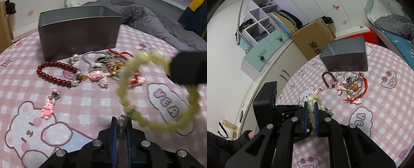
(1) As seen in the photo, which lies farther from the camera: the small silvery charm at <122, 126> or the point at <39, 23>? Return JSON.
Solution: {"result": "point at <39, 23>"}
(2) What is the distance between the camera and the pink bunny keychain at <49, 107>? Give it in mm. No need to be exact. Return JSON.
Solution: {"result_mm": 128}
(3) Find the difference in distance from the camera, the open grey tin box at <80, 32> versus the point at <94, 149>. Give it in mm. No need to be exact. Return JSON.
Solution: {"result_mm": 105}
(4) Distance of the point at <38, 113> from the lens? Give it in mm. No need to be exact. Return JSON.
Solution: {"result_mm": 126}
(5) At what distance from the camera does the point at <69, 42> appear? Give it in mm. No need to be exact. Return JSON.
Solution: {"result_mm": 179}
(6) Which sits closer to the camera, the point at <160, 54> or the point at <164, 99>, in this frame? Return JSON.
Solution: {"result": "point at <160, 54>"}
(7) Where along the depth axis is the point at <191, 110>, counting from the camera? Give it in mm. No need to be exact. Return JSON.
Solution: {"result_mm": 60}
